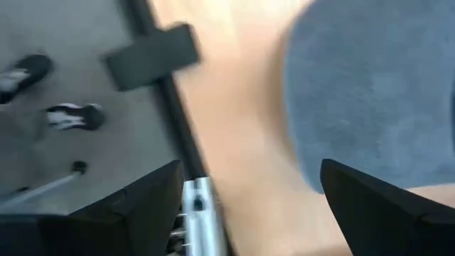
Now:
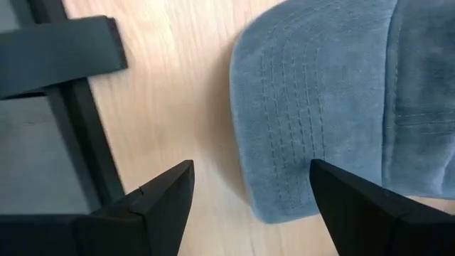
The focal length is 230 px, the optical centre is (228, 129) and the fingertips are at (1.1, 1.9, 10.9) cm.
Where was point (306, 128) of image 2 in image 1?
[356, 109]
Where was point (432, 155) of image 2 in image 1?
out of view
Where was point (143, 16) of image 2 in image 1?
[212, 16]
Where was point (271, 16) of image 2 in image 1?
out of view
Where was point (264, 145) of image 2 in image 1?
[312, 124]
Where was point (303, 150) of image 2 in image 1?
[352, 129]
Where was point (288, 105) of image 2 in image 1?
[338, 87]
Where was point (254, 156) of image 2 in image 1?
[303, 134]
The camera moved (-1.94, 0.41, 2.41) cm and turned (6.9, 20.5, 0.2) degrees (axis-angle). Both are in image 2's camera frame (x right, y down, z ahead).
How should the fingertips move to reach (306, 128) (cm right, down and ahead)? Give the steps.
In image 1: (356, 109)
Lens distortion: small
With the camera's turn undone = (356, 109) rotated by (-6.9, -20.5, -0.2) degrees = (262, 137)
Disparity in x = 262 - 306 = -44 px
Pixels from centre = 262 - 228 = 34 px
Depth = (focal length · move right - pixels from centre · move ahead) / disparity = (230 · (-1.94) - 34 · 2.41) / (-44) = (-446.2 - 81.94) / (-44) = -528.14 / (-44) = 12.0 cm
Right of the camera = (x - centre x) · depth / focal length = (306 - 228) · 12.0 / 230 = 4.1 cm
Down from the camera = (y - centre y) · depth / focal length = (128 - 129) · 12.0 / 230 = -0.1 cm
From the fingertips = (right, down, depth) - fingertips = (4.1, -0.1, 12.0) - (1.1, 1.9, 10.9) = (3.0, -2.0, 1.1) cm
Between the fingers? no
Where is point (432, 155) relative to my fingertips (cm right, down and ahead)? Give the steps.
In image 1: out of view, so can't triangulate
Depth by eye ≈ 11.3 cm
Right of the camera ≈ 10.2 cm
Down from the camera ≈ 1.3 cm
From the fingertips = (right, down, depth) - fingertips = (10.2, 1.3, 11.3) - (1.1, 1.9, 10.9) = (9.1, -0.6, 0.4) cm
Between the fingers? no
